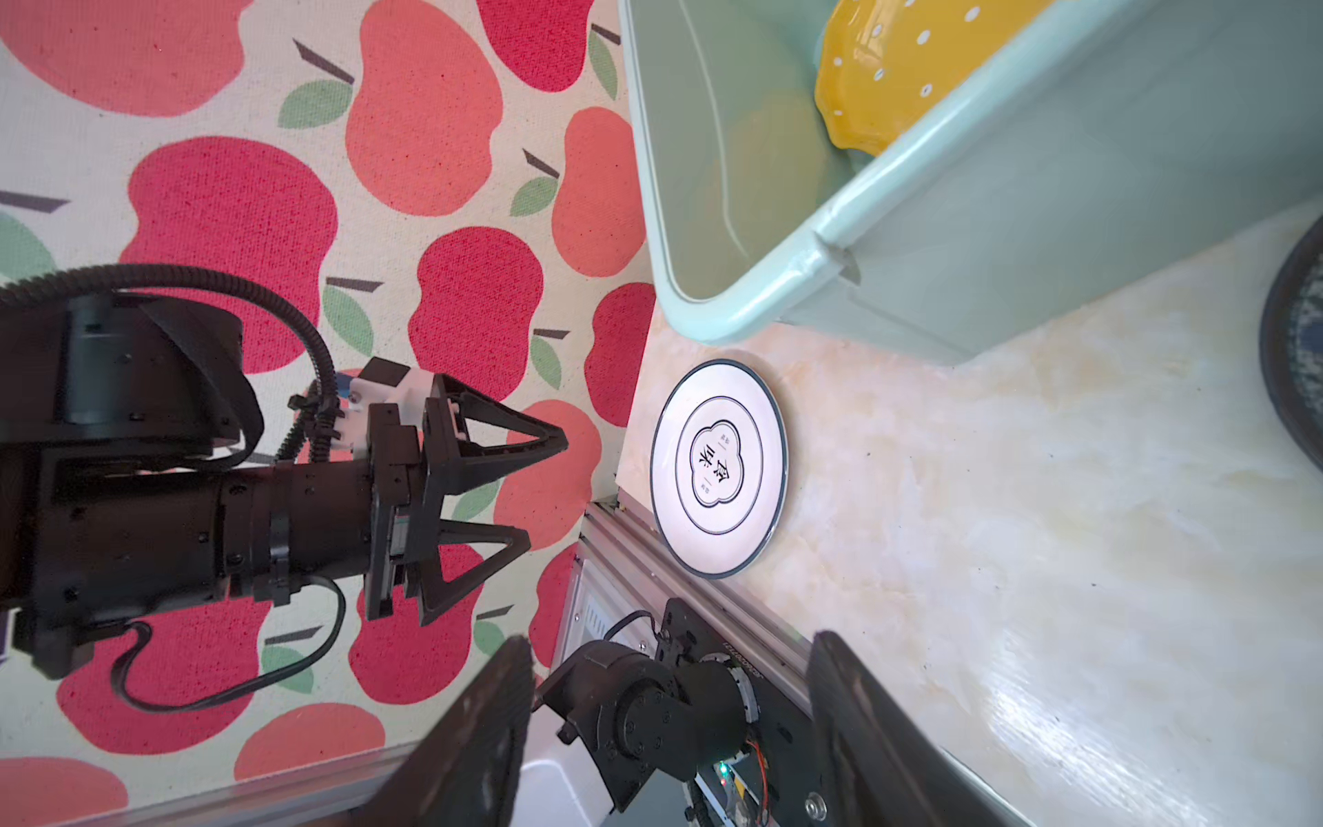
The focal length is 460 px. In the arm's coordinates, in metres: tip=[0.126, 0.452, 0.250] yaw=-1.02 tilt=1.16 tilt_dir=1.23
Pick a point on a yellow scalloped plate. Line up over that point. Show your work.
Yellow scalloped plate: pixel (903, 49)
Spot straight below the gripper: (1065, 601)
Offset right in the image ~ -0.007 m
Offset up in the image ~ 0.327 m
Image right, in the arm's axes = (cos(yaw), sin(yaw)) = (cos(-1.02), sin(-1.02)) = (0.523, -0.852)
Image up, in the arm's axes = (-sin(yaw), cos(yaw)) = (0.852, 0.523)
Move = offset right * image right + offset up * image up = -0.007 * (0.523, -0.852) + 0.327 * (0.852, 0.523) = (0.275, 0.177) m
New position = tip + move = (0.126, 0.452) + (0.275, 0.177) = (0.401, 0.629) m
Distance to move = sqrt(0.275**2 + 0.177**2) = 0.327 m
Lined up to begin with (within 0.02 m)? 0.327 >= 0.02, so no
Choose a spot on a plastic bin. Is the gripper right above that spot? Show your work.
Plastic bin: pixel (1132, 133)
Spot straight below the gripper: (1065, 601)
Offset right in the image ~ 0.080 m
Offset up in the image ~ 0.119 m
Image right, in the arm's axes = (cos(yaw), sin(yaw)) = (cos(-1.02), sin(-1.02)) = (0.523, -0.852)
Image up, in the arm's axes = (-sin(yaw), cos(yaw)) = (0.852, 0.523)
Move = offset right * image right + offset up * image up = 0.080 * (0.523, -0.852) + 0.119 * (0.852, 0.523) = (0.143, -0.006) m
New position = tip + move = (0.126, 0.452) + (0.143, -0.006) = (0.269, 0.446) m
Distance to move = sqrt(0.143**2 + (-0.006)**2) = 0.143 m
Lined up (within 0.02 m)? 0.143 >= 0.02, so no
